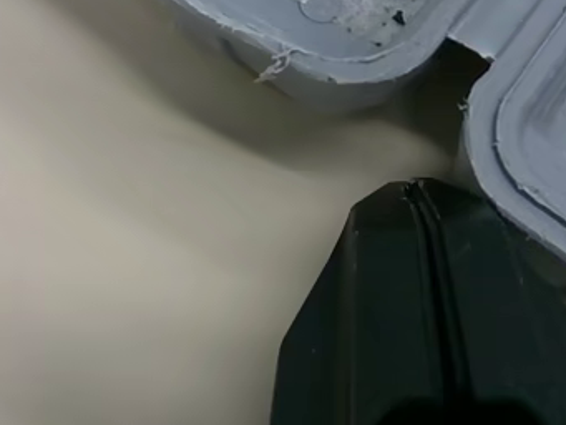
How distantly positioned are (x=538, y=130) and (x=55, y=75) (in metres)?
0.08

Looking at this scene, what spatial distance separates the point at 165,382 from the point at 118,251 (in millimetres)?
21

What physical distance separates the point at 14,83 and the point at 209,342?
0.06 m

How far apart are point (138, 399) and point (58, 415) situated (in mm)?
11

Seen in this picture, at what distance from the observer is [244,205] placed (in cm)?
10.7

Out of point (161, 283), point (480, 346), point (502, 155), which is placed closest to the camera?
point (480, 346)

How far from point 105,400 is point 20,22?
6.6 centimetres

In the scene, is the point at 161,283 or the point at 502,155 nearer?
the point at 502,155

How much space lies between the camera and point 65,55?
11.5cm

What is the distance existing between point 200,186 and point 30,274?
0.03m

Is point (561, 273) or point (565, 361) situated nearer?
point (565, 361)

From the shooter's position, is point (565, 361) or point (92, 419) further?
point (92, 419)

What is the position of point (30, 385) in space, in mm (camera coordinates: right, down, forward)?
(-36, 25, 101)

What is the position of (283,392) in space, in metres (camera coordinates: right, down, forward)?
(0.000, 0.017, 0.065)

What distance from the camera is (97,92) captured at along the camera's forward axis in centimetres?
11.3

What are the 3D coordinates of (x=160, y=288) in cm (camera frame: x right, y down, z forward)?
(-1.8, 1.1, 10.4)

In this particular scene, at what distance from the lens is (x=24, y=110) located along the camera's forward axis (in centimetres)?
11.3

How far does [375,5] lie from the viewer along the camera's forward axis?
0.377ft

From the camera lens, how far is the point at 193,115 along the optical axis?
0.364ft

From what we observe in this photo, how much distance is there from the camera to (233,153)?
109 millimetres

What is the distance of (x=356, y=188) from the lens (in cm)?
10.7

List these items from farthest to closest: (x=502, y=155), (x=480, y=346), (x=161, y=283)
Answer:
(x=161, y=283)
(x=502, y=155)
(x=480, y=346)

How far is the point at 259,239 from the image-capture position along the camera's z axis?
4.13 inches
